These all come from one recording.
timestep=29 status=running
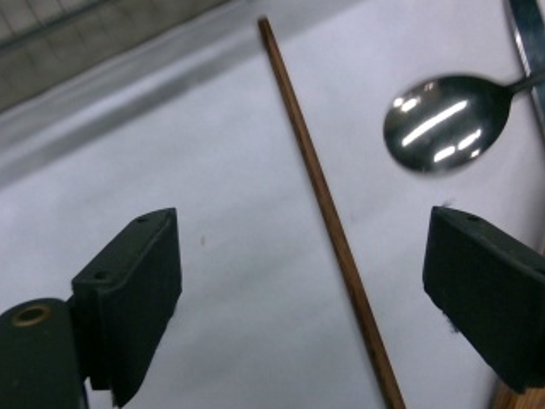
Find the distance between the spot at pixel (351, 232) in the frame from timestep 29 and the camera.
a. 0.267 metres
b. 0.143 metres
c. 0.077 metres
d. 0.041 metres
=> b
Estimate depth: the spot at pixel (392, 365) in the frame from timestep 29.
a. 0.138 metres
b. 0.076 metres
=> a
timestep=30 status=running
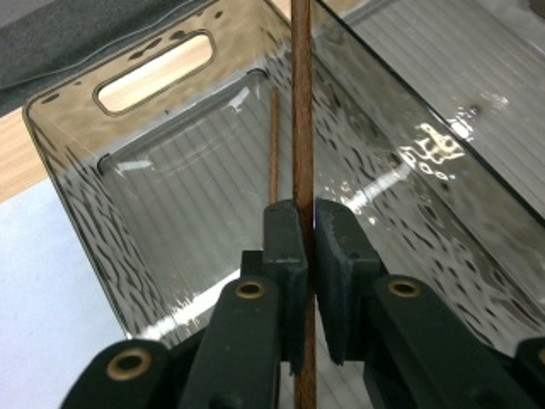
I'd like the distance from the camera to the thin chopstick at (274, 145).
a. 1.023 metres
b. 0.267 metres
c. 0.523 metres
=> b
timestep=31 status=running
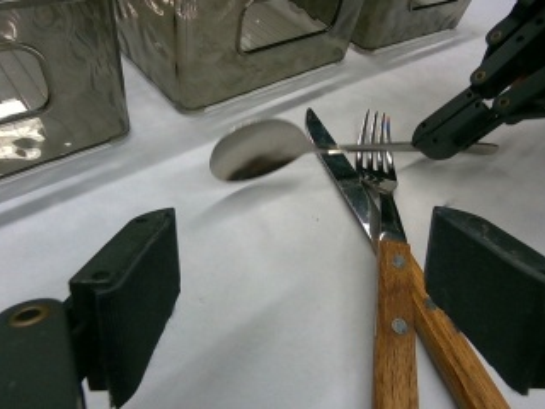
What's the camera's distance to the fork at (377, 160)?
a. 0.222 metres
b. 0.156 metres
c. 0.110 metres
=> a
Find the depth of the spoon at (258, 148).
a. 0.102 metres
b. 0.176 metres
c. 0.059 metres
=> b
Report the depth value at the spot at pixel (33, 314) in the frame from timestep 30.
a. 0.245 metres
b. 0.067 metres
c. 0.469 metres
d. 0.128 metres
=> a
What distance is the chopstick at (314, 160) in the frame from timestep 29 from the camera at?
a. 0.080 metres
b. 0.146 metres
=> b
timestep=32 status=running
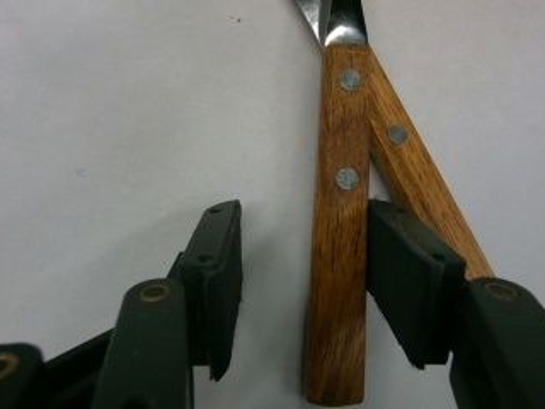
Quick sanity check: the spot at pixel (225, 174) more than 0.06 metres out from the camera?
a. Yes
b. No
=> a
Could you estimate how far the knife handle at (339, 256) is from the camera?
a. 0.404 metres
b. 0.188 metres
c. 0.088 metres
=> c
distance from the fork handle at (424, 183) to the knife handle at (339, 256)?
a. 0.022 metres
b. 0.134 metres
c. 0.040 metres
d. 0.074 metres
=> c
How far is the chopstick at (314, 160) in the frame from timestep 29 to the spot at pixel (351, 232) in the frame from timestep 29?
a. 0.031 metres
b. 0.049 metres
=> a
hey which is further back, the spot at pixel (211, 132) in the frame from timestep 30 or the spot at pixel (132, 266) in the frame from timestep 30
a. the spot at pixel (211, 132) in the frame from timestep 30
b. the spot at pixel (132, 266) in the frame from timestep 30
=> a
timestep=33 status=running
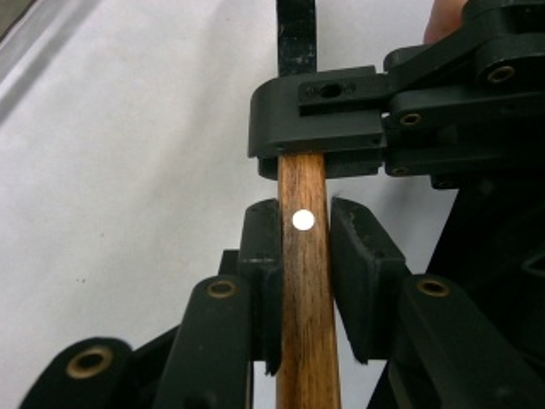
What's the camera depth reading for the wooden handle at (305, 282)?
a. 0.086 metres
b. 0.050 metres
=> a
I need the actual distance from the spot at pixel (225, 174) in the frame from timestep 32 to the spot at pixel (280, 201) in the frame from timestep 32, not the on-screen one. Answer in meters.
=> 0.019 metres.
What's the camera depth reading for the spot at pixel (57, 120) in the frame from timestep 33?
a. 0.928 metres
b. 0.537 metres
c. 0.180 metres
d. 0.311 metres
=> c
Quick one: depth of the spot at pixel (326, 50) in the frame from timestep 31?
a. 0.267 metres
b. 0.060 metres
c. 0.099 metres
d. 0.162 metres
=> a
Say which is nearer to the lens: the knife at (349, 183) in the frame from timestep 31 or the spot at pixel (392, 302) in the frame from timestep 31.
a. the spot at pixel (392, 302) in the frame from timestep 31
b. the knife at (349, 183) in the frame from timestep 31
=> a
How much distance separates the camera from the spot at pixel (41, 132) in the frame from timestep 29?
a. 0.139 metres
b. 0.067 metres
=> a
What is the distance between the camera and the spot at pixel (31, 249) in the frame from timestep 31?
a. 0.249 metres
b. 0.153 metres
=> b
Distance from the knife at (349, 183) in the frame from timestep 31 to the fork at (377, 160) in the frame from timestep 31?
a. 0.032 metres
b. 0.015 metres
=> a
